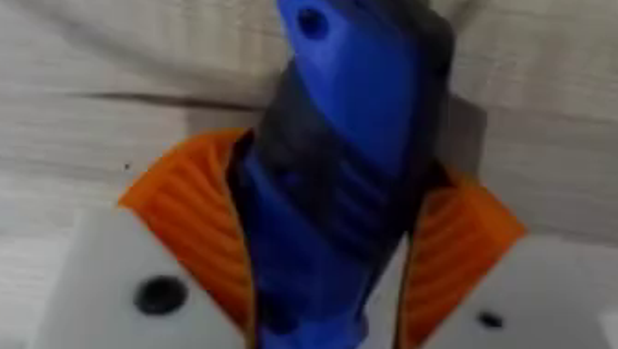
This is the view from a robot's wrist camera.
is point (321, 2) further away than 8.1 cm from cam Yes.
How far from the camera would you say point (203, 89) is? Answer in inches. 7.7 in, roughly.
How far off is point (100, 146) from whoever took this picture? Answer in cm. Its depth is about 20.9 cm.
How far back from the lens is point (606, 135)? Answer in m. Point (606, 135) sits about 0.197 m away.
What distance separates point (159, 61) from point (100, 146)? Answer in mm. Close to 37 mm.
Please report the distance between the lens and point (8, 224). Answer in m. Depth: 0.228 m.
